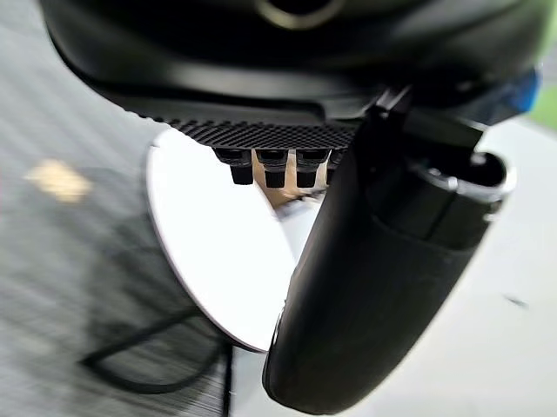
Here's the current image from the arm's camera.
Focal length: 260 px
1. i need the depth for point (352, 218)
A rough figure will do.
5 centimetres
2. I'm trying to figure out how much farther back point (273, 147) is than point (335, 182). Any idea? A rough figure will do.
3 centimetres
3. Given 11 centimetres, is point (81, 69) nearer the camera than that? Answer yes or no.
Yes
4. Camera distance of point (230, 131)? A rough figure will do.
7 centimetres
5. Distance of point (239, 143) from the lens? A rough figure will do.
9 centimetres
6. What distance is point (272, 183) from the camera at? A rough figure will do.
18 centimetres
7. Between point (272, 183) and point (230, 131), what's the distance? A rough figure will do.
11 centimetres
